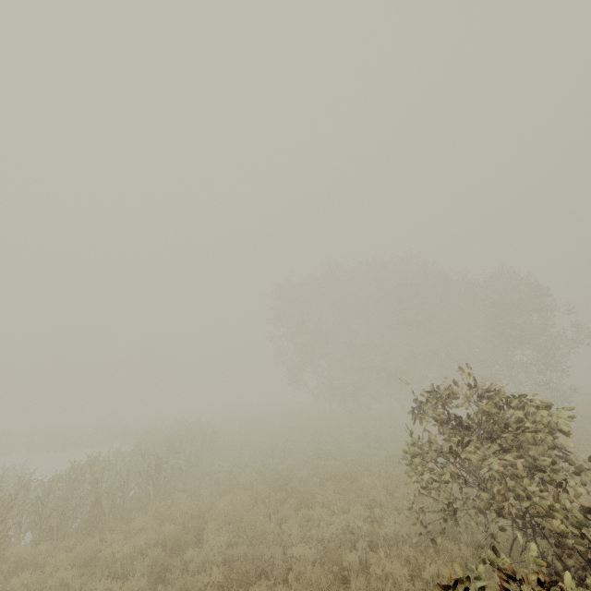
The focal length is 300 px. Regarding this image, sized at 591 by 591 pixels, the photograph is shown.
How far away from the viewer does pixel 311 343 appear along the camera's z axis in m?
31.7

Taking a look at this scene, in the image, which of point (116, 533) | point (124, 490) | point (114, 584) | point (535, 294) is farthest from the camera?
point (535, 294)

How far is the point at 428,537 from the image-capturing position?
237 inches

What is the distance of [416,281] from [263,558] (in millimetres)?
26703

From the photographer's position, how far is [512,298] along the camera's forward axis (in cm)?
2552

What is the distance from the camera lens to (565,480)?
434cm

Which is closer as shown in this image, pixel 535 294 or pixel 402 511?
pixel 402 511

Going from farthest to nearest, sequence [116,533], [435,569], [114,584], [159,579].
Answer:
[116,533]
[159,579]
[114,584]
[435,569]

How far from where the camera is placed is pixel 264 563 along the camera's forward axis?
6.39 meters

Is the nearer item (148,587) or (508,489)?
(508,489)

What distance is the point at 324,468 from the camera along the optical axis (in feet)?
38.1

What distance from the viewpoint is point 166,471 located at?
11.8 metres

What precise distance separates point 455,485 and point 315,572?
6.60 metres

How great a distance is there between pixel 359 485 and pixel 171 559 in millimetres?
5878

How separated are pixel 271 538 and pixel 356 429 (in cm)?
1656

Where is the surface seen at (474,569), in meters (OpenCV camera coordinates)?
(1.47, 2.26, 2.44)

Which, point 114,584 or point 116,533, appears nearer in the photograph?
point 114,584

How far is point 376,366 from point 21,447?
3433cm

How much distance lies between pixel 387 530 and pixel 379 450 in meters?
8.38

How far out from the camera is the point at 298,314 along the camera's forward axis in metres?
34.7

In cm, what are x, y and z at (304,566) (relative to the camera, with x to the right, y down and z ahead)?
(18, 569, 620)

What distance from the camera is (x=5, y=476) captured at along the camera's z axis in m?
13.0
